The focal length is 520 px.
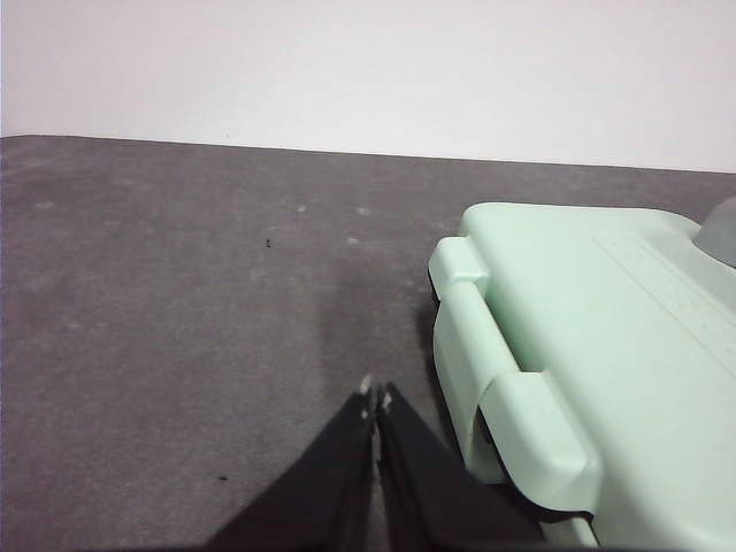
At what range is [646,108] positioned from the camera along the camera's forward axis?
0.73 meters

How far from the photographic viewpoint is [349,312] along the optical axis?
0.38 metres

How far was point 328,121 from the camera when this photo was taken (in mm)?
677

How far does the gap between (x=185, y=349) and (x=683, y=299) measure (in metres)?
0.28

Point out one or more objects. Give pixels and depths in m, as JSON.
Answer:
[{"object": "flat cover", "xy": [599, 332], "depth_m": 0.227}]

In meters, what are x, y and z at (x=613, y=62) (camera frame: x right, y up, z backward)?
(0.309, 0.280, -0.687)

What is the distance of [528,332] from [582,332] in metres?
0.02

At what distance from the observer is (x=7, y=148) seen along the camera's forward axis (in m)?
0.59

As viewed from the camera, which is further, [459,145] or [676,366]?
[459,145]

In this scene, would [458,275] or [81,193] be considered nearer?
[458,275]

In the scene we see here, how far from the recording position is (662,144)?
2.484 feet

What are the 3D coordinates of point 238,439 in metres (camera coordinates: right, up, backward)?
(-0.071, -0.084, -0.270)

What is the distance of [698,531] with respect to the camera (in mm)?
149

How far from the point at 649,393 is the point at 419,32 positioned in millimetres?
560

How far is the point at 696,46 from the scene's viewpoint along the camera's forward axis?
2.261ft

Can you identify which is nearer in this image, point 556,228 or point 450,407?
point 450,407

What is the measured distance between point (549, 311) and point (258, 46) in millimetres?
525

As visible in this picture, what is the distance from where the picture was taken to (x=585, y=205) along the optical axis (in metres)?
0.61
